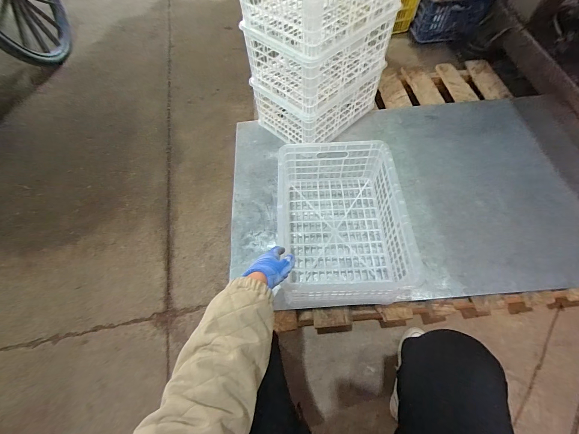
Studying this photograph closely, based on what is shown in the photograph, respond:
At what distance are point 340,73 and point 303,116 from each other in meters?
0.171

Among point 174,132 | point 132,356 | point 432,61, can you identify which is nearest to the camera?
point 132,356

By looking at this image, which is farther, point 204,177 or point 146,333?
point 204,177

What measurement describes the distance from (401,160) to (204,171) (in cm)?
77.9

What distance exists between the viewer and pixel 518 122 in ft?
3.311

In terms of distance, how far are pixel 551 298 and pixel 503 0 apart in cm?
144.2

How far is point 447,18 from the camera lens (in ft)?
4.531

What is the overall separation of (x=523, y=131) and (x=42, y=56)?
2.240m

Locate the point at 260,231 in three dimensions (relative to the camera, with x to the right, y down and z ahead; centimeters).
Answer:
(-9.1, 4.4, 84.2)

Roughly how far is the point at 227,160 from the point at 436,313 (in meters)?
0.916

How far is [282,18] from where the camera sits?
66.3 cm

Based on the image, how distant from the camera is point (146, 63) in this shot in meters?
1.448

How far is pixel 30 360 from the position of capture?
824 mm

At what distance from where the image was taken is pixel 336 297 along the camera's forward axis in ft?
2.243

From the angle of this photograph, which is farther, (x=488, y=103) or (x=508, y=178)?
(x=488, y=103)

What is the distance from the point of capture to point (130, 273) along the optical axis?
939mm

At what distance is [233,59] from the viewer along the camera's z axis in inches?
58.86

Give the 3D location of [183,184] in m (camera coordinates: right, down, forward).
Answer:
(-0.442, -0.134, 1.116)

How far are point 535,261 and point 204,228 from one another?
1051mm

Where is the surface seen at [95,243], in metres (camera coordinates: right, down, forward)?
(-0.702, 0.096, 0.968)

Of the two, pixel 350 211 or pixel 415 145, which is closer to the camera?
pixel 350 211

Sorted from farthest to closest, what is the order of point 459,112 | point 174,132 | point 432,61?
point 432,61 → point 174,132 → point 459,112

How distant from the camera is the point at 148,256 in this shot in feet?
3.163
